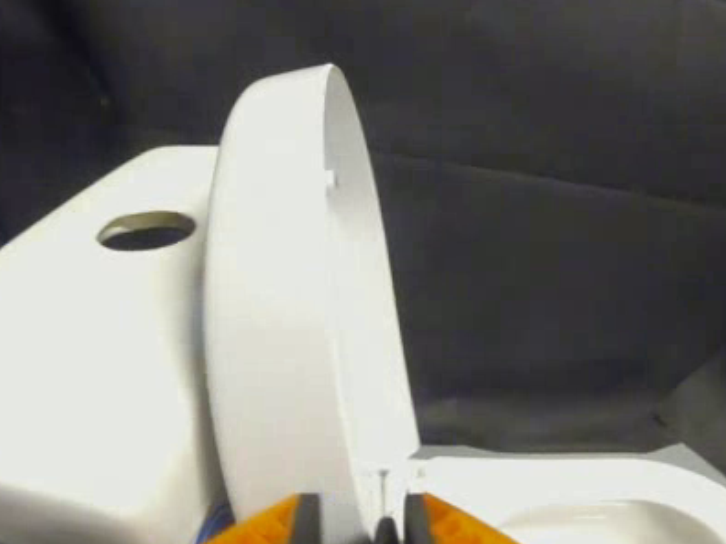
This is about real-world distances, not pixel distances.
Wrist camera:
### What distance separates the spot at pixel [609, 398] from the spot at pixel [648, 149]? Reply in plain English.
Somewhere around 61.9 centimeters.

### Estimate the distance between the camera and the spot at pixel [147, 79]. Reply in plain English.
The camera is 74.6 centimeters from the spot at pixel [147, 79].

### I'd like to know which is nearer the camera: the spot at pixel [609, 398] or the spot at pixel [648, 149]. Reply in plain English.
The spot at pixel [648, 149] is in front.

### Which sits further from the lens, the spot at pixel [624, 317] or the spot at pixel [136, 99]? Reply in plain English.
The farther one is the spot at pixel [624, 317].

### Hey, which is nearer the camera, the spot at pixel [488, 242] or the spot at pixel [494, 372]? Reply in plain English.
The spot at pixel [488, 242] is closest.

